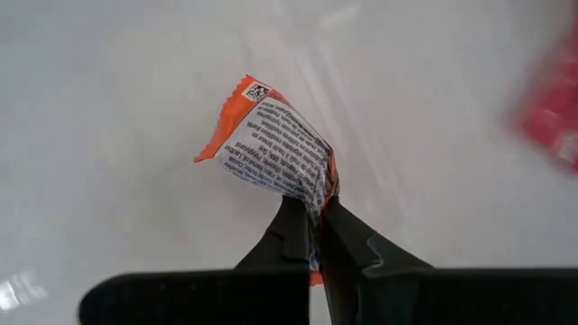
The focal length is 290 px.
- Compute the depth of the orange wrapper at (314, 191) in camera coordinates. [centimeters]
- 9.4 centimeters
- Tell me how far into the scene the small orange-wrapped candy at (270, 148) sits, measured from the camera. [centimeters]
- 9.2 centimeters
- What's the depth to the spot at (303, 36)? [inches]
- 5.9 inches
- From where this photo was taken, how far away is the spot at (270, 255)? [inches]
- 2.5 inches
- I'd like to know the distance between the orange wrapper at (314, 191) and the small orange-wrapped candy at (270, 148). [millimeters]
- 20 millimeters
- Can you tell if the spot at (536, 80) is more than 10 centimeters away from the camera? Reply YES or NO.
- YES
